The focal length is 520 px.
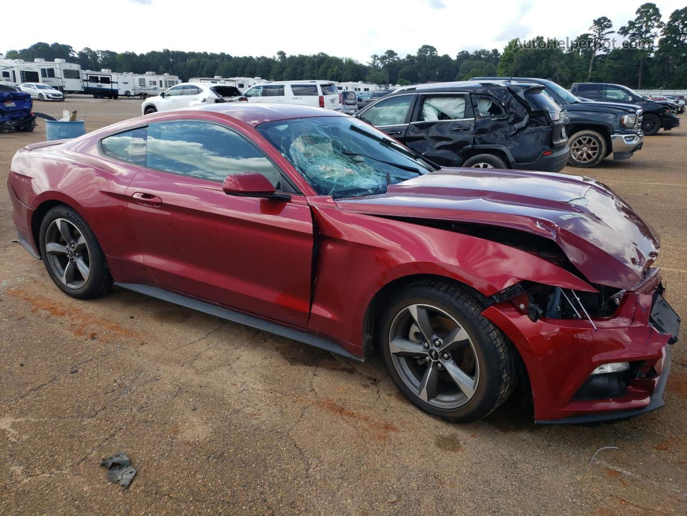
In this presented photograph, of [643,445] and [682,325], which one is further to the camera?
[682,325]

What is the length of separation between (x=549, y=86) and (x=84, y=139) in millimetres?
10566

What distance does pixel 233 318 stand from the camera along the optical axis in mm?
3289

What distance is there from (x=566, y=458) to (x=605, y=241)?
1.05 meters

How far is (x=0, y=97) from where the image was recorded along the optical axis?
1538cm

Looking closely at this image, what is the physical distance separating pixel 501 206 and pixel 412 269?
56 centimetres

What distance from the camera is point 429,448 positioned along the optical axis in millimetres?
2506

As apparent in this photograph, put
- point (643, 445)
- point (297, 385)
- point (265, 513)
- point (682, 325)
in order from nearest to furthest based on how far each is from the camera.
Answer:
point (265, 513) → point (643, 445) → point (297, 385) → point (682, 325)

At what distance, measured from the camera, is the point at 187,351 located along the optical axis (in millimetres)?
3414

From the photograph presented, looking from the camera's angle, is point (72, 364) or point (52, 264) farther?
point (52, 264)

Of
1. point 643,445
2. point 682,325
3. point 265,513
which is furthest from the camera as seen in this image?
point 682,325

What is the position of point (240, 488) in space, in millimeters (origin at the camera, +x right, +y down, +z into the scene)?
(-444, 992, 2248)

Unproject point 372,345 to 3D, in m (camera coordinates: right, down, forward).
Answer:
(0.17, 0.49, 2.96)

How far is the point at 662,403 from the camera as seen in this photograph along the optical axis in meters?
2.40

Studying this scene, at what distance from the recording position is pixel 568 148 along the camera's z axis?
320 inches

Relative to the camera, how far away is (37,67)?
1795 inches

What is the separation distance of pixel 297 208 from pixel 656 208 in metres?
6.59

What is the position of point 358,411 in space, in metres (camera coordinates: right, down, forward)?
(0.08, 0.82, 2.79)

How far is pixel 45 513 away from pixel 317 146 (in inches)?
92.7

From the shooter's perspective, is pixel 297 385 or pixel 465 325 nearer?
pixel 465 325

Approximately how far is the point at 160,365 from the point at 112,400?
411 mm

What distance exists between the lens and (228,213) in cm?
310

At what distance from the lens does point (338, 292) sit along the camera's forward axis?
9.29 ft
